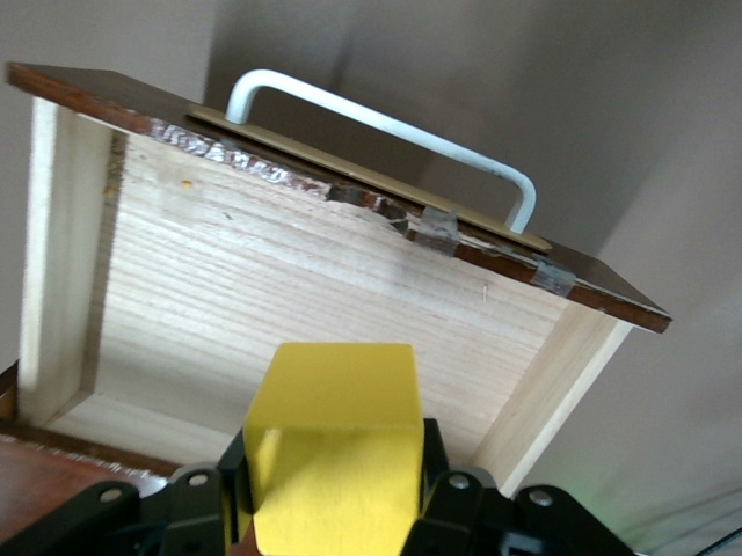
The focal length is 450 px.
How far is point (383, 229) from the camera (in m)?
0.28
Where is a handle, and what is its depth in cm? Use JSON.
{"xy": [253, 80], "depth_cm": 21.8}
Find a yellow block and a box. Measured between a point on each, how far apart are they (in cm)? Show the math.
Yellow block: at (333, 429), depth: about 12.0 cm
Box: at (191, 248), depth: about 28.7 cm
Gap across the image: about 12.2 cm
Depth gap = 28.7 - 12.0 = 16.7 cm
Straight-line distance = sqrt(gap across the image^2 + depth gap^2) = sqrt(12.2^2 + 16.7^2) = 20.7 cm
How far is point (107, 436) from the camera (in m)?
0.31
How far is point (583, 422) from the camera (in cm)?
49.4
